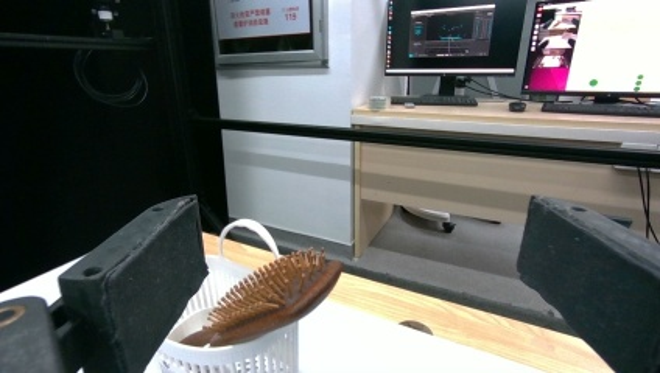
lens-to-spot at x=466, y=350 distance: 1.2 ft
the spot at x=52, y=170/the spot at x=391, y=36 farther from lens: The spot at x=391, y=36
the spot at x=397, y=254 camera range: 5.6 ft
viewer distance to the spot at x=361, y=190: 5.2 ft
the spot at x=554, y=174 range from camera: 3.9 ft
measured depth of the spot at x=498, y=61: 4.9 ft
